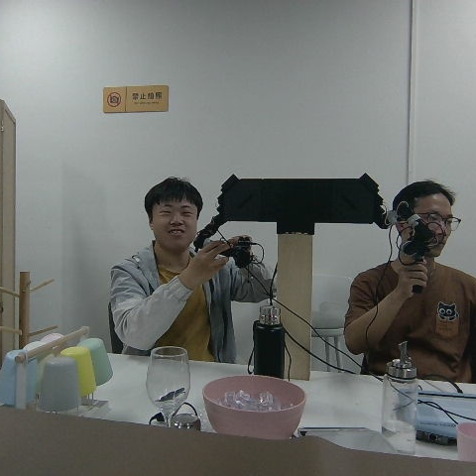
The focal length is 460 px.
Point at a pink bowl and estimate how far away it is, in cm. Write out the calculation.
Location: (273, 425)
Opposite edges: (203, 400), (303, 411)
Apparent size = sqrt((303 - 203)^2 + (411 - 400)^2) = 101 px
Actual size ≈ 17.7 cm
Distance from the camera = focal length * actual size / apparent size = 460 * 17.7 / 101 = 80.6 cm
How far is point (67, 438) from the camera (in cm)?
65.6
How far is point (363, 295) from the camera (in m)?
1.66
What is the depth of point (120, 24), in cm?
271.5
